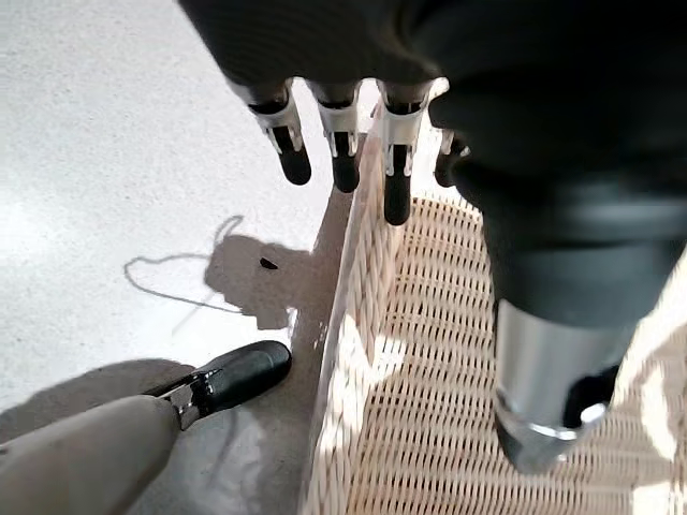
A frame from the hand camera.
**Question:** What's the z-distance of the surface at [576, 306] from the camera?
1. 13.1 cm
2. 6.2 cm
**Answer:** 2. 6.2 cm

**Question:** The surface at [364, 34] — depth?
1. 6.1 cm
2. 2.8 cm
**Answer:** 1. 6.1 cm

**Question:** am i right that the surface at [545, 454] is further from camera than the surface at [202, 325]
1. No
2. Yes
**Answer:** 1. No

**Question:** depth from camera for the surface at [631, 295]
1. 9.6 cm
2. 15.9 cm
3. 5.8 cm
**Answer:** 3. 5.8 cm

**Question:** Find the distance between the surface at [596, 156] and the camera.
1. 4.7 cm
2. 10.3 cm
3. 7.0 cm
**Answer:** 1. 4.7 cm

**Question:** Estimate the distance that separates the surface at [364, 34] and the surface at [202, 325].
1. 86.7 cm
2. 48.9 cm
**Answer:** 2. 48.9 cm

